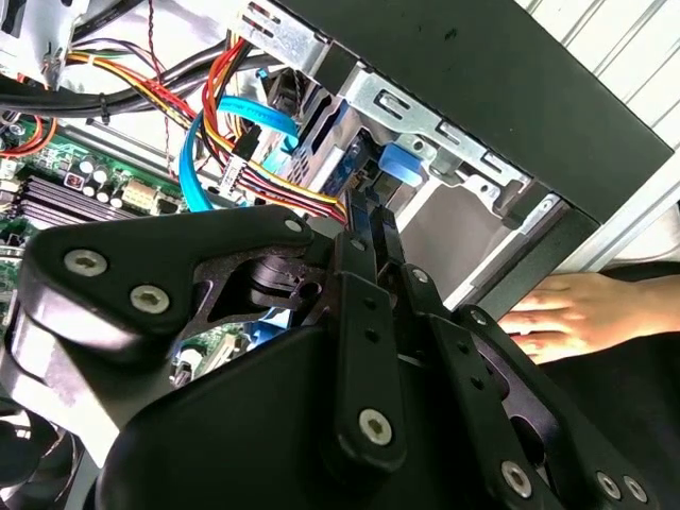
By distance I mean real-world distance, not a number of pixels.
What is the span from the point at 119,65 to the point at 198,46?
6.8cm

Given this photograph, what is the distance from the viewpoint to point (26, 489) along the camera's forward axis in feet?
1.019

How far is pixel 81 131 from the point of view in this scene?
27.9 centimetres

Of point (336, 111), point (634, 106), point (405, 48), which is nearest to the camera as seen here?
point (405, 48)

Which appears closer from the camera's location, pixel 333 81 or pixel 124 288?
pixel 124 288

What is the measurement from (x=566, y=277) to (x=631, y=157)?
0.308 meters

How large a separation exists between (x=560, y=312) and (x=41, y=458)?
1.545ft

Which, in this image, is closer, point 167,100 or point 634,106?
point 167,100

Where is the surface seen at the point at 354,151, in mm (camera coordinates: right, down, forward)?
(6, -40, 164)

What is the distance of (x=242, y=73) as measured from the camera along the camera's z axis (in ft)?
0.908

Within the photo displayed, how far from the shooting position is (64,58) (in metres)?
0.207

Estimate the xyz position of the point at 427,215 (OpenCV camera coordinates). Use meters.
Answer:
(0.058, -0.024, 0.273)

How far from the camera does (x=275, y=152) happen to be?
0.749 ft

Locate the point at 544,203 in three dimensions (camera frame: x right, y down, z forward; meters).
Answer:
(0.083, -0.020, 0.168)

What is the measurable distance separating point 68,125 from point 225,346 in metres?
0.223

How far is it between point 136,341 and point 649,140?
17.6 cm

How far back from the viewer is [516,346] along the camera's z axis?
0.378ft

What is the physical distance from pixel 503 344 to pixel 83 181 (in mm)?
287

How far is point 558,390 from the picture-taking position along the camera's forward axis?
0.104 meters

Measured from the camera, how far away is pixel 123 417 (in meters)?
0.063

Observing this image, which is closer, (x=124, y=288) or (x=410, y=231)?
(x=124, y=288)

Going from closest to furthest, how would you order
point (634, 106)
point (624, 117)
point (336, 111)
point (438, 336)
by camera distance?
point (438, 336), point (624, 117), point (336, 111), point (634, 106)

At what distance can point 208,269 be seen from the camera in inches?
3.43
